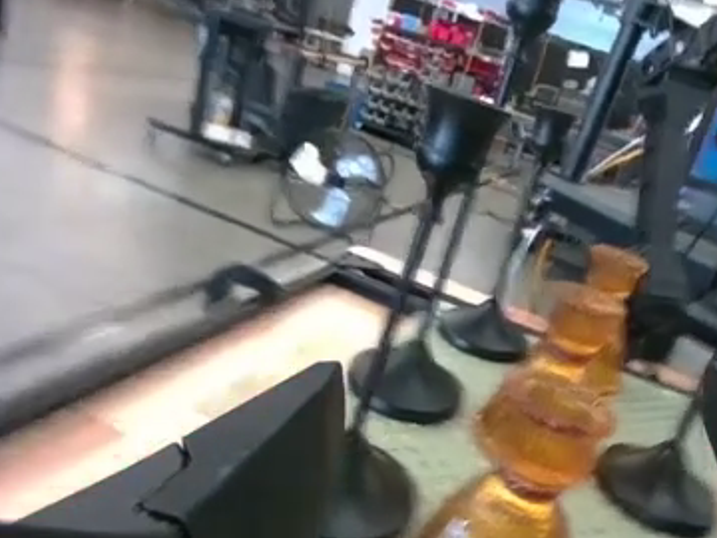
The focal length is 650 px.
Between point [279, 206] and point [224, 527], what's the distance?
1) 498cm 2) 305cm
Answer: 2
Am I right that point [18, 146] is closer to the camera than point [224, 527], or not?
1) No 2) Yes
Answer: 1
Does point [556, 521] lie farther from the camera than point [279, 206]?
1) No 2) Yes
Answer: 1
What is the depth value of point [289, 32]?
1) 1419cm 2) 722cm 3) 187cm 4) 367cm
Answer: 4
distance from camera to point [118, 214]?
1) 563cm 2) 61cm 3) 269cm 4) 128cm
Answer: 3
